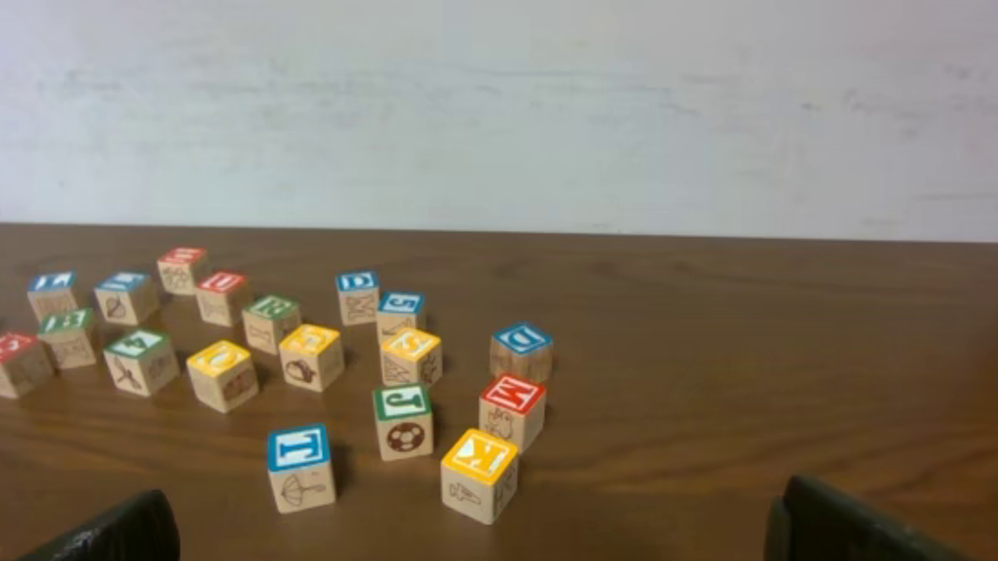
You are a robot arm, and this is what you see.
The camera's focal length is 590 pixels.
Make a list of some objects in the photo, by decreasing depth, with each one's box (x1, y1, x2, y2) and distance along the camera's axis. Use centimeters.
- wooden alphabet block: [158, 248, 211, 295], 48.6 cm
- wooden alphabet block: [27, 271, 80, 322], 44.6 cm
- wooden alphabet block: [337, 271, 379, 326], 44.6 cm
- wooden alphabet block: [95, 271, 160, 326], 44.5 cm
- wooden alphabet block: [197, 271, 253, 328], 44.3 cm
- wooden alphabet block: [377, 291, 424, 344], 41.5 cm
- wooden alphabet block: [242, 295, 302, 355], 41.2 cm
- wooden alphabet block: [38, 308, 98, 370], 40.1 cm
- wooden alphabet block: [490, 322, 554, 382], 37.6 cm
- wooden alphabet block: [279, 324, 344, 392], 37.4 cm
- wooden alphabet block: [381, 328, 443, 386], 37.3 cm
- wooden alphabet block: [104, 330, 178, 397], 37.2 cm
- wooden alphabet block: [188, 341, 259, 413], 36.0 cm
- wooden alphabet block: [479, 373, 546, 454], 32.8 cm
- wooden alphabet block: [373, 384, 433, 461], 32.4 cm
- wooden alphabet block: [268, 424, 337, 514], 29.5 cm
- wooden alphabet block: [441, 430, 519, 525], 28.6 cm

